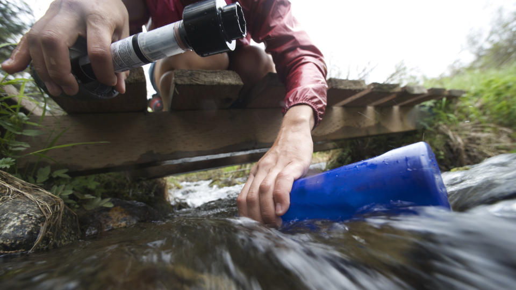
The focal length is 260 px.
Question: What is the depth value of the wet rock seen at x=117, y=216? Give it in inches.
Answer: 25 in, roughly.

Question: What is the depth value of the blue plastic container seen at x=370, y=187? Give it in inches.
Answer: 15 in, roughly.

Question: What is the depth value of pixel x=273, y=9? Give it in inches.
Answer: 30 in, roughly.

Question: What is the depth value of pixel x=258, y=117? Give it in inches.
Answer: 35 in, roughly.

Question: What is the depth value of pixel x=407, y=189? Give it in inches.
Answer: 14 in, roughly.

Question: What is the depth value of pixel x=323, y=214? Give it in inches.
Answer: 16 in, roughly.

